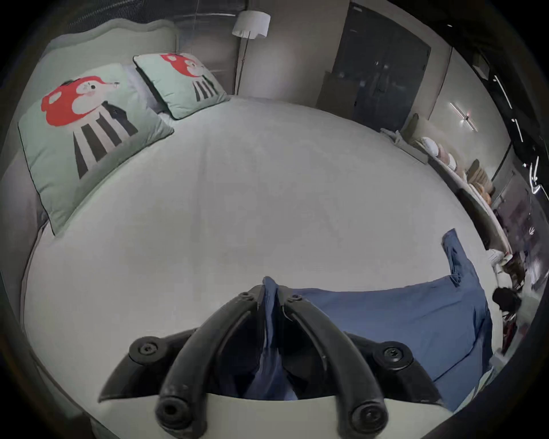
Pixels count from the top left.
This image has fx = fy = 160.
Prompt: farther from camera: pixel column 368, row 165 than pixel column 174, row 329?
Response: Yes

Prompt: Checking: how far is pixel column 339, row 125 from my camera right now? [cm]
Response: Approximately 67.8 centimetres

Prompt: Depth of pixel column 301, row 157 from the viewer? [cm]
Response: Approximately 35.3 centimetres

